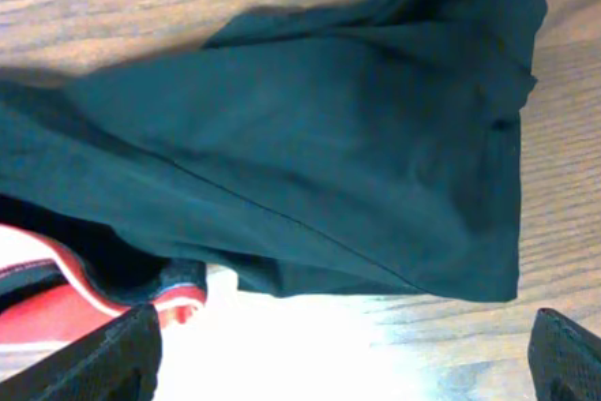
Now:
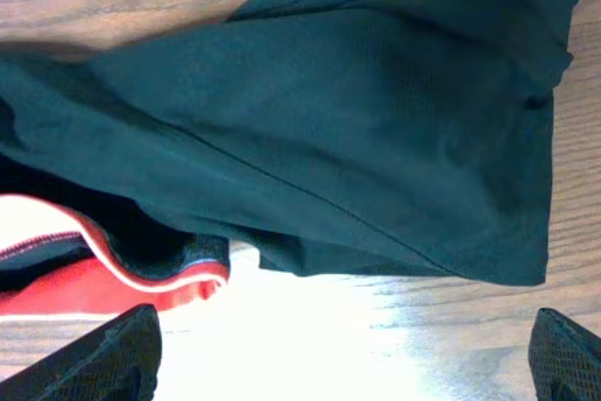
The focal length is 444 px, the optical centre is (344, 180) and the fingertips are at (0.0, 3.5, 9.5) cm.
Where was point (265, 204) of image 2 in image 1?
[243, 228]
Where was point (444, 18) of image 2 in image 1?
[414, 46]
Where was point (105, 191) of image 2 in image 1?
[81, 218]
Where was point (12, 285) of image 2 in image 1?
out of view
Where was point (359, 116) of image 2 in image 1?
[334, 141]
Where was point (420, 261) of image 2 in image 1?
[395, 280]
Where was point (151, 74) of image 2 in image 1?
[128, 100]
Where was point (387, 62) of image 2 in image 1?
[360, 88]
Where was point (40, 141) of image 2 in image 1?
[13, 168]
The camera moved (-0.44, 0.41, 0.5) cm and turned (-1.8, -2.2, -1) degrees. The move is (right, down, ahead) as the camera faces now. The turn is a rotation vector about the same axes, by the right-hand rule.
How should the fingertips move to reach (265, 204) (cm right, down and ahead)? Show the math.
In image 1: (243, 228)
Lens distortion: small
Without the rotation = (243, 228) rotated by (1.8, 2.2, 1) degrees = (260, 212)
Shift in y = 212 − 204 = 8 px, too small to triangulate
Depth ≈ 23.7 cm
Right of the camera = (x − centre x) × depth ÷ focal length = (265 − 344) × 23.7 ÷ 444 = -4.2 cm
Down from the camera = (y − centre y) × depth ÷ focal length = (204 − 180) × 23.7 ÷ 444 = 1.3 cm
Offset = (right, down, depth) − fingertips = (-4.2, 1.3, 23.7) − (0.0, 3.5, 9.5) = (-4.2, -2.2, 14.2) cm
Would the fingertips close on that exact spot? no
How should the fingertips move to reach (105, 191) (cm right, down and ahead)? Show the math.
In image 1: (81, 218)
Lens distortion: small
Without the rotation = (81, 218) rotated by (1.8, 2.2, 1) degrees = (104, 199)
Shift in y = 199 − 191 = 8 px, too small to triangulate
Depth ≈ 24.4 cm
Right of the camera ≈ -13.3 cm
Down from the camera ≈ 0.6 cm
Offset = (right, down, depth) − fingertips = (-13.3, 0.6, 24.4) − (0.0, 3.5, 9.5) = (-13.3, -2.9, 14.9) cm
Would the fingertips close on that exact spot? no
